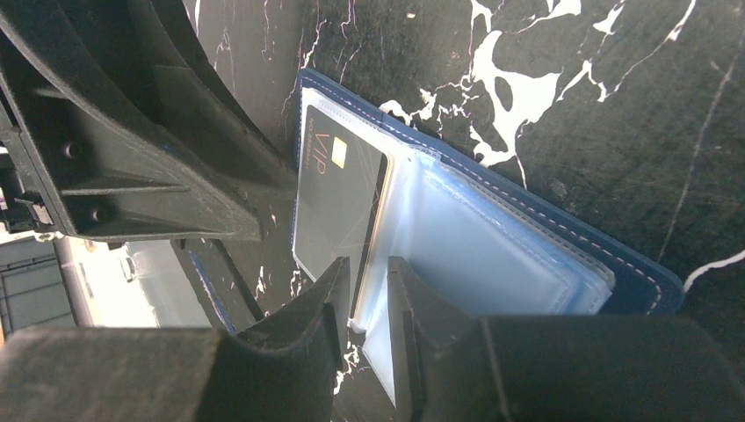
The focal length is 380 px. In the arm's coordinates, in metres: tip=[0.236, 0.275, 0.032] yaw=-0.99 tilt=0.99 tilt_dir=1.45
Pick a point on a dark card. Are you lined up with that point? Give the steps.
Dark card: pixel (343, 163)
Spot straight below the gripper: (370, 254)
Error right in the picture ≈ -0.015 m
Error up in the picture ≈ 0.035 m
Picture right, in the arm's axes = (cos(yaw), sin(yaw)) = (cos(-0.99), sin(-0.99)) = (0.549, -0.836)
Picture up, in the arm's axes = (-sin(yaw), cos(yaw)) = (0.836, 0.549)
Move = error right · picture right + error up · picture up = -0.015 · (0.549, -0.836) + 0.035 · (0.836, 0.549) = (0.021, 0.032) m
Goal = tip + move = (0.236, 0.275) + (0.021, 0.032) = (0.257, 0.307) m
Distance to move = √(0.021² + 0.032²) = 0.038 m
Lined up (within 0.02 m)? 0.038 ≥ 0.02, so no
